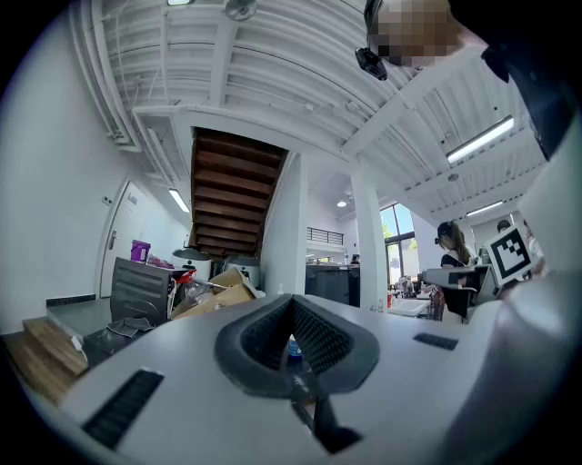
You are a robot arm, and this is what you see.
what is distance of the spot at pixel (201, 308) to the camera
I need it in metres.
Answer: 0.66 metres
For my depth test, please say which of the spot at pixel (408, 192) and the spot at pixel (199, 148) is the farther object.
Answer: the spot at pixel (408, 192)
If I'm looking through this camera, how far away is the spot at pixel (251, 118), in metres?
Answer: 1.14 metres
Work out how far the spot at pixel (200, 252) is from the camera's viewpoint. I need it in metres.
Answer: 1.59 metres
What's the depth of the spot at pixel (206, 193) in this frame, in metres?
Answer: 1.86 metres
